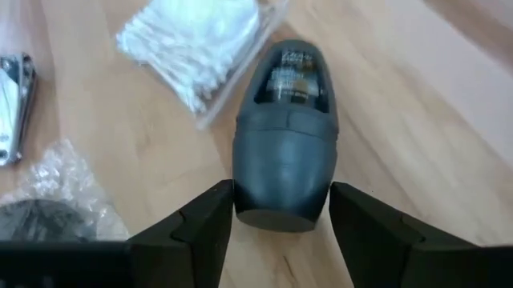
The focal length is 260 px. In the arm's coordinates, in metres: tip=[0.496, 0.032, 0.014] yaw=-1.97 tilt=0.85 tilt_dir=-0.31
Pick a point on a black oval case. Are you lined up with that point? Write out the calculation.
Black oval case: at (284, 136)
Spot straight below the gripper: (281, 189)
Error right in the image ≈ 0.002 m
Error up in the image ≈ 0.015 m
Image right, in the arm's axes = (cos(yaw), sin(yaw)) = (cos(-1.97), sin(-1.97)) = (-0.389, -0.921)
Image up, in the arm's axes = (-sin(yaw), cos(yaw)) = (0.921, -0.389)
Move = error right × image right + error up × image up = 0.002 × (-0.389, -0.921) + 0.015 × (0.921, -0.389) = (0.013, -0.008) m
Goal = tip + move = (0.496, 0.032) + (0.013, -0.008) = (0.509, 0.024) m
Length of the move = √(0.013² + (-0.008)²) = 0.015 m
Lined up (within 0.02 m)? 0.015 < 0.02, so yes
